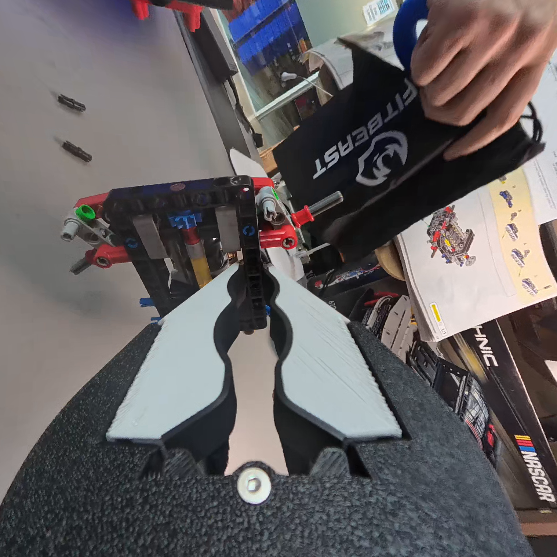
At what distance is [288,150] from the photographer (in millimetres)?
376

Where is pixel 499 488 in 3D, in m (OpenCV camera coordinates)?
(0.041, 0.040, 0.056)

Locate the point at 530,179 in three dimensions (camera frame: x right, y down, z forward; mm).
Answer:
(346, -135, 446)

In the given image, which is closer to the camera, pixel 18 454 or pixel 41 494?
pixel 41 494

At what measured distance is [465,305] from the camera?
41.5 cm

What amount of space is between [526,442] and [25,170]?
63.7 cm

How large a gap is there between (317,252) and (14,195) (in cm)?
209.1

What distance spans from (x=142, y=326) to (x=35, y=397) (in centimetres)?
7.2

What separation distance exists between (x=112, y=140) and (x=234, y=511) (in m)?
0.252

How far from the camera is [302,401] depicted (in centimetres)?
7.0

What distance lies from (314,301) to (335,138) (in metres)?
0.280

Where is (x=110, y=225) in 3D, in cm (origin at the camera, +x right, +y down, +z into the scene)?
(-6.4, -2.0, 10.9)

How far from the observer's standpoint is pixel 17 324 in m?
0.119

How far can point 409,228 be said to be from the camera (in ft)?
1.334

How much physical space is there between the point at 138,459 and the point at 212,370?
1.03 inches

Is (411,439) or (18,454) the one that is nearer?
(411,439)

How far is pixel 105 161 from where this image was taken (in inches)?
8.07

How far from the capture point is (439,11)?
184 mm

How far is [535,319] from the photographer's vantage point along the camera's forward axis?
136.08 inches

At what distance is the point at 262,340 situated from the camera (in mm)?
326
